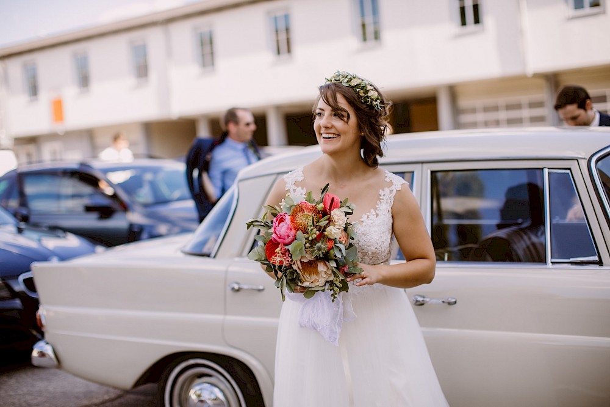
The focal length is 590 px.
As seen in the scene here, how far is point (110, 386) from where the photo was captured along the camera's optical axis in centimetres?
363

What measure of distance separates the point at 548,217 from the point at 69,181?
6947mm

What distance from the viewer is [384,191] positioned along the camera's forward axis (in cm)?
258

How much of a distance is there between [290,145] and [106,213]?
52.6 feet

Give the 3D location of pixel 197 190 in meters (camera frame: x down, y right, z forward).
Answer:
(-0.13, -1.06, 5.82)

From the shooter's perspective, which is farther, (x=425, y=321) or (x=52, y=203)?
(x=52, y=203)

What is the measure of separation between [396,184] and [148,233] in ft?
17.7

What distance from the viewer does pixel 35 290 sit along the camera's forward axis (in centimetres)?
529

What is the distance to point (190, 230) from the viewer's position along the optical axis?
7.31m

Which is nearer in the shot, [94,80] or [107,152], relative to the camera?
[107,152]

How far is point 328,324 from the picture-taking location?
246 cm

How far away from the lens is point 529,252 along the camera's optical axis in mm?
3154

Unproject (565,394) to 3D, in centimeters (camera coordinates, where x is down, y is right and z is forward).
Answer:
(85, 116, 260)

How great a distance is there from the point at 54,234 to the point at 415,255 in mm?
5061

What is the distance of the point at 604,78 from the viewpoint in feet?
52.5

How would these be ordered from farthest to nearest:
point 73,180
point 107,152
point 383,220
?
point 107,152, point 73,180, point 383,220

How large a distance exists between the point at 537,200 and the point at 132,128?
23.3 metres

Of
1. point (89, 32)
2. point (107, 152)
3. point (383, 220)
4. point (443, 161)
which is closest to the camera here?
point (383, 220)

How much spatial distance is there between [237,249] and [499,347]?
1494mm

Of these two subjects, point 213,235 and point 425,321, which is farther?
point 213,235

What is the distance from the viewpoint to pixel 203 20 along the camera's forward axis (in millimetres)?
21000

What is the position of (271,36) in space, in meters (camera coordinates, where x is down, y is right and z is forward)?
(-5.63, -1.14, 19.73)

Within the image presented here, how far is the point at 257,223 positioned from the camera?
95.4 inches
